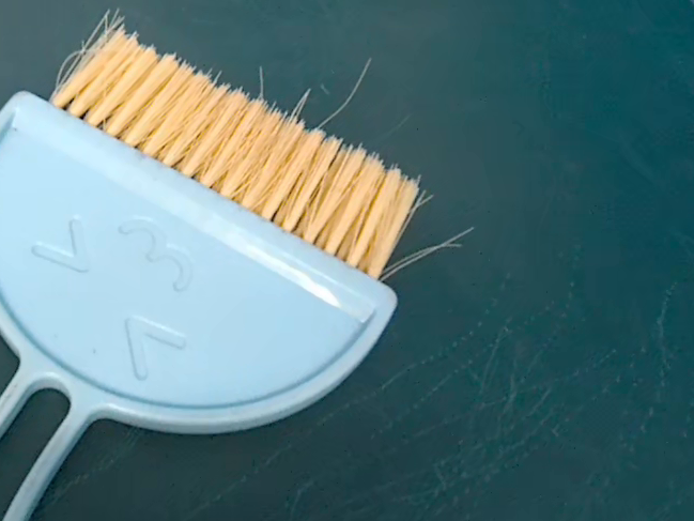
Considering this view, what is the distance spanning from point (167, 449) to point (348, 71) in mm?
146

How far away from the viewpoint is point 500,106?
27.4 centimetres

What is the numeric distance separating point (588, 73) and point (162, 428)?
8.03 inches

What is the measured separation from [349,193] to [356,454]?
7.6cm

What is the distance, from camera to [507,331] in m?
0.221

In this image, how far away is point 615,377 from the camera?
0.223 metres

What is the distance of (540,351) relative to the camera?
22.0 centimetres

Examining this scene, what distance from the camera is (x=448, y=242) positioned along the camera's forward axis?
9.17 inches

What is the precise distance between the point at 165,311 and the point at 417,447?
0.071 metres

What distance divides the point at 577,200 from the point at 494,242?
0.035 metres

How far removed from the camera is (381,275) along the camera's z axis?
21.7cm

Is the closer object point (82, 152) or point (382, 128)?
point (82, 152)

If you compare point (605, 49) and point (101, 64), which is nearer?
point (101, 64)

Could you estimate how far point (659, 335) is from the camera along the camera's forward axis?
23.6 cm

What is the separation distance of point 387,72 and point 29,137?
127 mm

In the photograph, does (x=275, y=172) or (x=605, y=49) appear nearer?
(x=275, y=172)

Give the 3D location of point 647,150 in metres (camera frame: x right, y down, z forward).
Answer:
(0.094, -0.033, 0.280)

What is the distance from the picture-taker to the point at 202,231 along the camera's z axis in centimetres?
20.1

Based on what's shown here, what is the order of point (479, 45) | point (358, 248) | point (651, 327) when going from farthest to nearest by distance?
point (479, 45)
point (651, 327)
point (358, 248)

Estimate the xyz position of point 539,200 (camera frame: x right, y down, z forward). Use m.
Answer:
(0.056, -0.017, 0.253)

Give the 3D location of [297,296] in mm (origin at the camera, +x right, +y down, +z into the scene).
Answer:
(-14, 9, 199)

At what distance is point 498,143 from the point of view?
10.32 inches

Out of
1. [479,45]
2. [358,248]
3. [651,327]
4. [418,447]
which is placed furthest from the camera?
[479,45]
